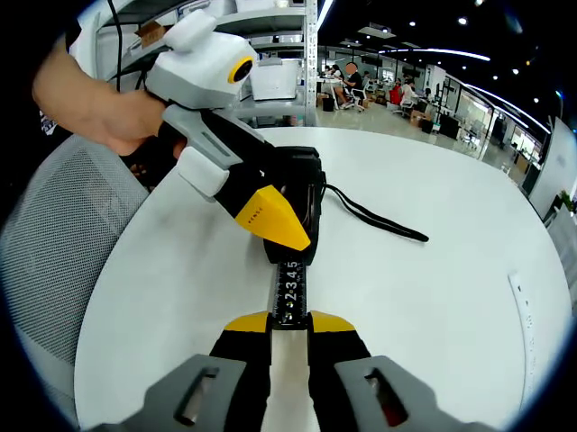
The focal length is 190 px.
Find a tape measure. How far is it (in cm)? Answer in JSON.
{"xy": [289, 308], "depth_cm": 11.7}
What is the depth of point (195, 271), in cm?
16.4
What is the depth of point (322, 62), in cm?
348.4
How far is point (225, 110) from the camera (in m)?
0.169
